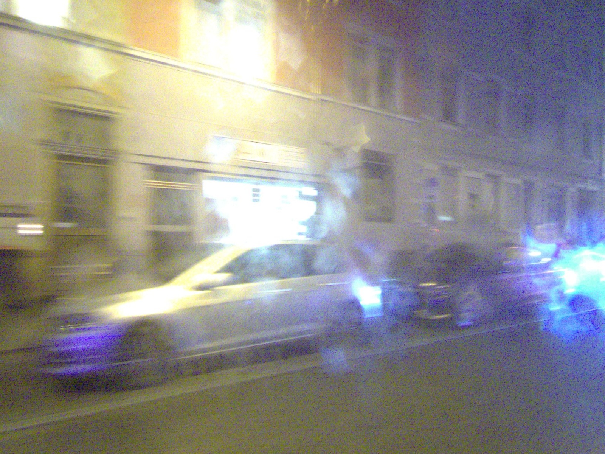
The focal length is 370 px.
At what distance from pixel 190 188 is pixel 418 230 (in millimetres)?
7562

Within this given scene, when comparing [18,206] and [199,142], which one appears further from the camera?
[199,142]

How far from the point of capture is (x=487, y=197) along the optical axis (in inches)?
593

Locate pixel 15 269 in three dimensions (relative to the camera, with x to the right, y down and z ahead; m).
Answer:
(-5.04, 0.72, 6.42)

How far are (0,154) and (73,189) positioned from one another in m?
1.28

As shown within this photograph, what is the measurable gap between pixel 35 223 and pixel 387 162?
9.41m

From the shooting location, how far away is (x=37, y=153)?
23.0 ft

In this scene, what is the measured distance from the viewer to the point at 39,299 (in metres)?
6.68

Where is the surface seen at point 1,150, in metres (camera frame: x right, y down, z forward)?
(-5.54, -1.35, 6.74)

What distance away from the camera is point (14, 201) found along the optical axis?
686 cm

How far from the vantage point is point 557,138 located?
17853 mm

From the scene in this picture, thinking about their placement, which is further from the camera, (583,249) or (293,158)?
(583,249)

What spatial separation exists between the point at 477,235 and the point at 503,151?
146 inches

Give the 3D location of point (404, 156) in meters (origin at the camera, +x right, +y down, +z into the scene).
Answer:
(3.30, -2.18, 12.09)

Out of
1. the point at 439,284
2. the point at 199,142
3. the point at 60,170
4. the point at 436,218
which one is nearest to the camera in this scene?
the point at 439,284

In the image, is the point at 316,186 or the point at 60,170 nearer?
the point at 60,170

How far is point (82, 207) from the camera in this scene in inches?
298

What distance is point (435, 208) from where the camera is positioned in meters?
11.6

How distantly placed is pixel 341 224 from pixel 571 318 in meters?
5.61

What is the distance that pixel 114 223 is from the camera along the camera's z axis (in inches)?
305

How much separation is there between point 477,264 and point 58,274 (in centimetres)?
800

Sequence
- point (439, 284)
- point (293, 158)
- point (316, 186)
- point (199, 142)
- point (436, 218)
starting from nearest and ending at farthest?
point (439, 284), point (199, 142), point (293, 158), point (316, 186), point (436, 218)

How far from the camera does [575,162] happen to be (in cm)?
1869
